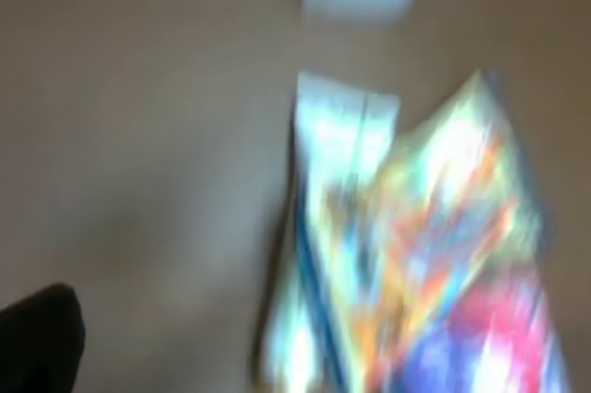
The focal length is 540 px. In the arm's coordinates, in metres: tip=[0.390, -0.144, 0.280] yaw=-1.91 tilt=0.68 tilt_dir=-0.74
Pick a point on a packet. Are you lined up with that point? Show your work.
Packet: at (400, 242)
Spot straight below the gripper: (220, 241)
Gap right in the image ~ 0.113 m
Gap up in the image ~ 0.002 m
Image right, in the arm's axes = (cos(yaw), sin(yaw)) = (cos(-1.91), sin(-1.91)) = (-0.333, -0.943)
Image up, in the arm's axes = (-sin(yaw), cos(yaw)) = (0.943, -0.333)
Move = gap right * image right + gap up * image up = 0.113 * (-0.333, -0.943) + 0.002 * (0.943, -0.333) = (-0.036, -0.107) m
Target = tip + move = (0.390, -0.144) + (-0.036, -0.107) = (0.354, -0.251) m
Length of the move = sqrt((-0.036)**2 + (-0.107)**2) = 0.113 m
Lined up (within 0.02 m)? 0.113 >= 0.02, so no
